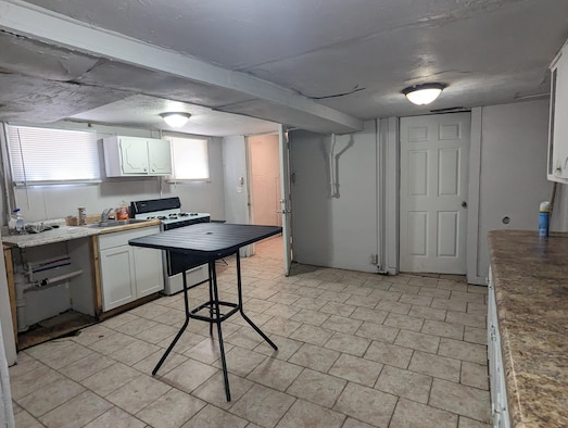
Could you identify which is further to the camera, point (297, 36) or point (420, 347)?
point (420, 347)

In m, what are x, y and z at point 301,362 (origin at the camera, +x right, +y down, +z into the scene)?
(0.12, 1.09, 2.48)

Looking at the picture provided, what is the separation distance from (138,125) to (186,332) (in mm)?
2631

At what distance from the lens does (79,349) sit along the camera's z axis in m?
2.67

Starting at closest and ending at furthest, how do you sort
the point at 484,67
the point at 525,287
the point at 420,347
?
the point at 525,287, the point at 484,67, the point at 420,347

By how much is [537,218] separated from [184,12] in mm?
4025

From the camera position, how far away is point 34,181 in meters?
3.12

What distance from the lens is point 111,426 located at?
1850 mm

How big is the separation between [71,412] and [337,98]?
3.02 meters

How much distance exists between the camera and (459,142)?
414 cm

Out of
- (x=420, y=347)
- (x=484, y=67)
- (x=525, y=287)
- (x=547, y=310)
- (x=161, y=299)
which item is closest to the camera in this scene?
(x=547, y=310)

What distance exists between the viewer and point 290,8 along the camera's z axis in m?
1.33

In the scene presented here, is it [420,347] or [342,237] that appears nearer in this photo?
[420,347]

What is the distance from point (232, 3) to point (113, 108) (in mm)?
2224

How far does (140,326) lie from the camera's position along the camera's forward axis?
10.1 feet

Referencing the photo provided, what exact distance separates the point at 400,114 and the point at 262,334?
3.02m

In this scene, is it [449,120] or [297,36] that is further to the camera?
[449,120]

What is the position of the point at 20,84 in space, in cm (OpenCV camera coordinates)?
(-150, -74, 179)

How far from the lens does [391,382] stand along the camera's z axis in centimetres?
225

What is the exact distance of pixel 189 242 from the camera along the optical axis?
2237mm

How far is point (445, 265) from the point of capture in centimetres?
440

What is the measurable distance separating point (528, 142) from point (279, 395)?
3.57 meters

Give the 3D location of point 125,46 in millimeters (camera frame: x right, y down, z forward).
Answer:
(-731, -770, 1482)
